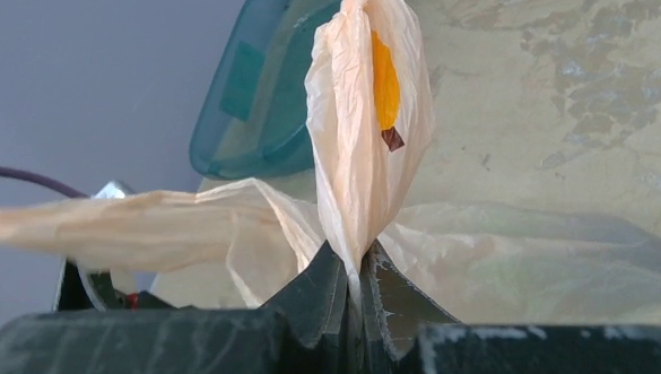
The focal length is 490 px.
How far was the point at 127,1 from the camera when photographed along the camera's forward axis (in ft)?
2.439

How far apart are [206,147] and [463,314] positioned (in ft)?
1.365

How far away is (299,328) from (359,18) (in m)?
0.091

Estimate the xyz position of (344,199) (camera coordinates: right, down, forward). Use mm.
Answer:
(3, 3, 119)

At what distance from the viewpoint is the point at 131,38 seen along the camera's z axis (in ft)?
2.471

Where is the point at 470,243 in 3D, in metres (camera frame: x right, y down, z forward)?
(0.115, 0.046, 0.397)

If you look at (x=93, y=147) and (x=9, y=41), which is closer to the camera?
(x=9, y=41)

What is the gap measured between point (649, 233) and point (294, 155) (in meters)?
0.335

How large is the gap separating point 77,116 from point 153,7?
20.6cm

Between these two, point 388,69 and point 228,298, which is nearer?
point 388,69

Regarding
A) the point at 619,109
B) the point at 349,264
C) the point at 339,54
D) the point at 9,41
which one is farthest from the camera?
the point at 9,41

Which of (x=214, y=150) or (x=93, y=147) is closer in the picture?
(x=214, y=150)

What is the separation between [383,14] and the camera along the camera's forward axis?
0.139 m

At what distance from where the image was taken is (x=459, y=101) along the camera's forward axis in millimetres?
485

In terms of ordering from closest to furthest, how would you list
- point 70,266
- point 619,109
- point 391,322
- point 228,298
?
point 391,322 < point 70,266 < point 619,109 < point 228,298

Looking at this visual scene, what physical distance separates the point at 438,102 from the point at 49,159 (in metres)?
0.540

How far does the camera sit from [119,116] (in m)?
0.752

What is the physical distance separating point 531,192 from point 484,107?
0.355 feet

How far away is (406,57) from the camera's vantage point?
0.440 ft

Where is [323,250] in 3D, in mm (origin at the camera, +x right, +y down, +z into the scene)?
(-1, 15, 122)

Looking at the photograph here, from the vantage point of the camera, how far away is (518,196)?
1.301ft

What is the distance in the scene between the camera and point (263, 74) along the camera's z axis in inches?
29.64

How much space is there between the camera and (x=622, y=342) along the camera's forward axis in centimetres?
3.2
